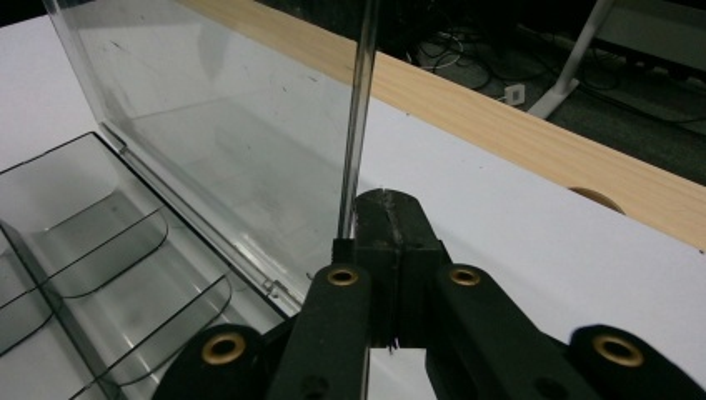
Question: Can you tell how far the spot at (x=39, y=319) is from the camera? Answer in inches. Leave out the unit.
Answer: 6.9

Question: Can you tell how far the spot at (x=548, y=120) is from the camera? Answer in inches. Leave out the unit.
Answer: 51.4

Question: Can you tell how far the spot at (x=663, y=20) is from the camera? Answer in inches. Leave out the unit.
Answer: 43.0

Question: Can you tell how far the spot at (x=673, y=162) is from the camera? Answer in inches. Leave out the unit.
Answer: 46.2

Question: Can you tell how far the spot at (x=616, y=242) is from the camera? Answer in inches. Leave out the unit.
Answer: 8.3

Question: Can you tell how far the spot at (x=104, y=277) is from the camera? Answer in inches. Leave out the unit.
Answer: 7.5

